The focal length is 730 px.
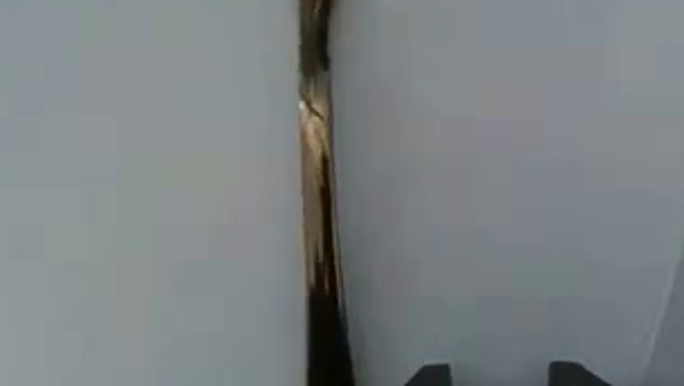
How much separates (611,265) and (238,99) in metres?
0.06

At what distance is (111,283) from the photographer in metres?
0.12

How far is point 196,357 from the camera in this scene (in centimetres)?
11.7

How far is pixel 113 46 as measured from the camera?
0.404ft

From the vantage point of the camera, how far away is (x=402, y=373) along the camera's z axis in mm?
112

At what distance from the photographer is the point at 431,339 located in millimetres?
112

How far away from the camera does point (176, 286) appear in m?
0.12

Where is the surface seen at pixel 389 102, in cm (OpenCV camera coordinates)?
(0.8, -1.4, 11.7)

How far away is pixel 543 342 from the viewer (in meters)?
0.11

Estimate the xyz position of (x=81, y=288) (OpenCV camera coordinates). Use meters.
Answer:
(-0.041, 0.015, 0.120)

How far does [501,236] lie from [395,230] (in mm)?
17

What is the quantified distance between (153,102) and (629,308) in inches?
3.21

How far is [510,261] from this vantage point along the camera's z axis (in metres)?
0.11

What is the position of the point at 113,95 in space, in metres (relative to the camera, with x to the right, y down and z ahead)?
(-0.035, -0.015, 0.123)

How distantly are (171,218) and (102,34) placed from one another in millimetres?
31

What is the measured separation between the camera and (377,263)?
0.375ft

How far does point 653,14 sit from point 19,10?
0.329 ft
